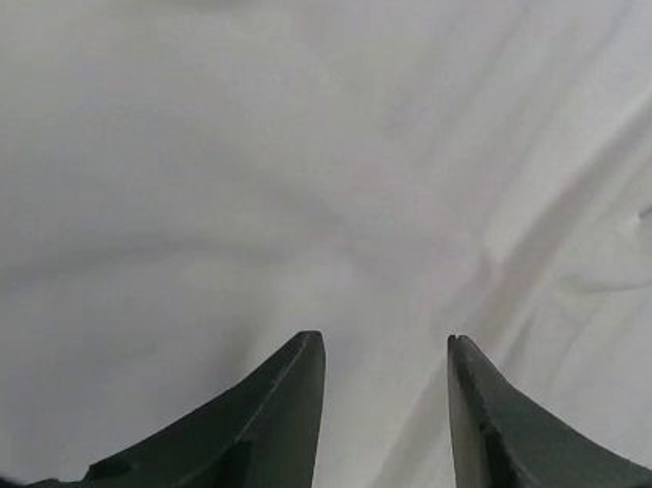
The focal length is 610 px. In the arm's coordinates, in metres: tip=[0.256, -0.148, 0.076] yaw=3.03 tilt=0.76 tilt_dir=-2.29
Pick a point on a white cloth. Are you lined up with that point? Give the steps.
White cloth: pixel (378, 106)
Where the gripper would land if it went straight down: (291, 271)
Gap right in the picture ≈ 0.034 m
Gap up in the picture ≈ 0.055 m
Picture right, in the arm's axes = (cos(yaw), sin(yaw)) = (cos(3.03), sin(3.03)) = (-0.994, 0.111)
Picture up, in the arm's axes = (-sin(yaw), cos(yaw)) = (-0.111, -0.994)
Move = gap right × picture right + gap up × picture up = 0.034 × (-0.994, 0.111) + 0.055 × (-0.111, -0.994) = (-0.040, -0.051) m
New position = tip + move = (0.256, -0.148) + (-0.040, -0.051) = (0.216, -0.199) m
Length of the move = √((-0.040)² + (-0.051)²) = 0.065 m
Lined up (within 0.02 m)? 0.065 ≥ 0.02, so no
